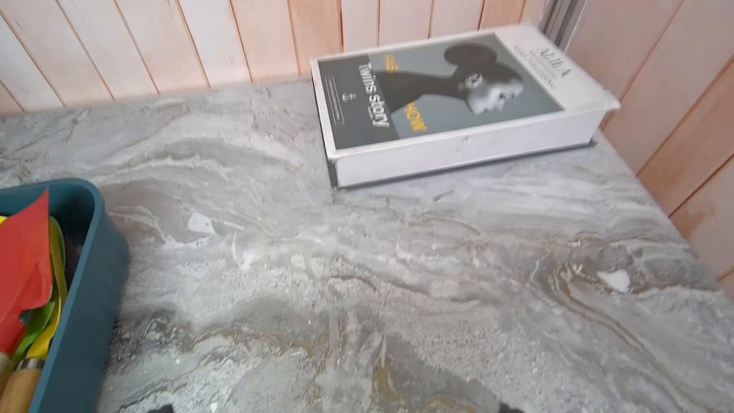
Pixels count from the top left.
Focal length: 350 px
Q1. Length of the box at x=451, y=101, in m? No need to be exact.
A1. 0.28 metres

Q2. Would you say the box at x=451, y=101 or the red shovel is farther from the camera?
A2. The box

